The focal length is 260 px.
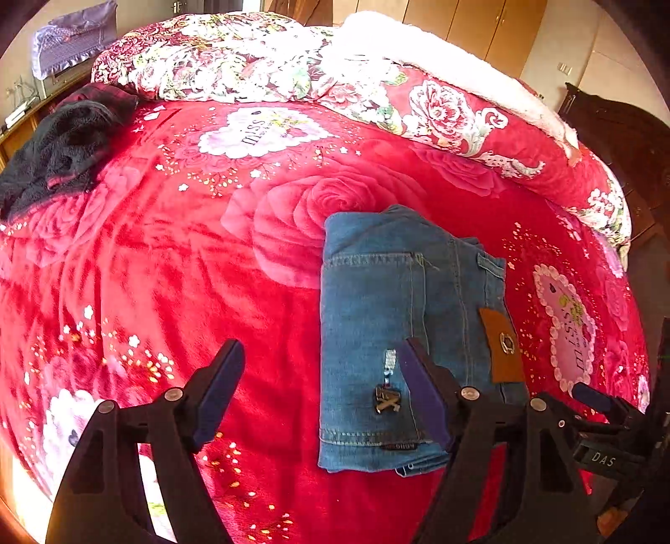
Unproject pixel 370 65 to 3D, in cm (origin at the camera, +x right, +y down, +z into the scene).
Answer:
(9.1, -38.6, 36.2)

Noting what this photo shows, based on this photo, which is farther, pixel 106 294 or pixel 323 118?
pixel 323 118

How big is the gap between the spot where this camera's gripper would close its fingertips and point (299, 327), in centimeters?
8.9

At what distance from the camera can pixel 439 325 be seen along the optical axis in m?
0.181

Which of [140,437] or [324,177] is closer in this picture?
[140,437]

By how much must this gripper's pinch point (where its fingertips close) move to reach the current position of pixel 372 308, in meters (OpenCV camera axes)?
(0.037, -0.009, 0.056)

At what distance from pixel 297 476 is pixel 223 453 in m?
0.058

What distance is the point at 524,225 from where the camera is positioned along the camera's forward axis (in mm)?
375

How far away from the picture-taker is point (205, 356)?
7.44 inches

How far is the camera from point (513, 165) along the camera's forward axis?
41.4 centimetres

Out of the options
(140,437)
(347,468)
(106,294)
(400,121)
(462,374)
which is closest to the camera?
(140,437)

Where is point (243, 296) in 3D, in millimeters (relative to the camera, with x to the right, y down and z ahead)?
(-70, 22, 224)

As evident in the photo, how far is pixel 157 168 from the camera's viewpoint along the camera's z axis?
309 millimetres

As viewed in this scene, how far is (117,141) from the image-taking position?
34.6 cm

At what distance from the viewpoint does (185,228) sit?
0.256 m

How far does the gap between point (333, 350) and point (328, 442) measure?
6.6cm

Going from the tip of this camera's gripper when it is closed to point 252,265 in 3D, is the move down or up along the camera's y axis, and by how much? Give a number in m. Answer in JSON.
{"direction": "up", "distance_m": 0.042}

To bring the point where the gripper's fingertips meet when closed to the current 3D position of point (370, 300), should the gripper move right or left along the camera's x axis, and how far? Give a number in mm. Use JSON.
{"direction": "right", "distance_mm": 37}

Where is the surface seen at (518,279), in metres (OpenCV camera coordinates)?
(0.281, 0.010, 0.291)

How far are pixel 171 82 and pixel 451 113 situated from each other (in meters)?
0.616

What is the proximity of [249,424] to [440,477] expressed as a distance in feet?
0.549

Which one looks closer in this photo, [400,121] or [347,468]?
[347,468]

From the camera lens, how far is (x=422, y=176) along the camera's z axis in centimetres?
37.7

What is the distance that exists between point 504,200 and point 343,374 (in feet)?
1.563

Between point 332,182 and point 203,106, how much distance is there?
0.389m

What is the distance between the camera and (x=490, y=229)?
0.340 metres

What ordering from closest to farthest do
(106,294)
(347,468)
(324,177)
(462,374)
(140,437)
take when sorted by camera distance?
(140,437), (347,468), (462,374), (106,294), (324,177)
